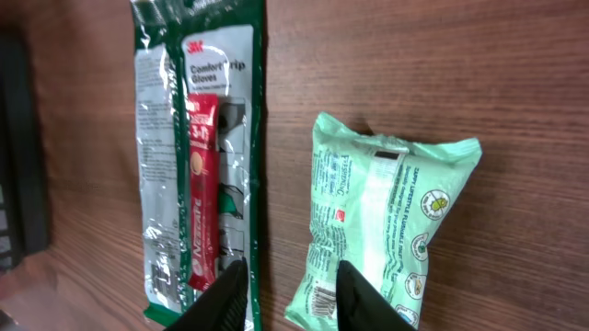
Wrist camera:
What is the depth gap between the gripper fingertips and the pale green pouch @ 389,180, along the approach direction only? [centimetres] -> 4.7 cm ahead.
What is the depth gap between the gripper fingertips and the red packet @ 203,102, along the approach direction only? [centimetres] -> 13.8 cm ahead.
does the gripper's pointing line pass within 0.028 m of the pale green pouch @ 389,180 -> No.
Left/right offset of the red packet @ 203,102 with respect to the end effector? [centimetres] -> 6.3 cm left to line up with the red packet @ 203,102.
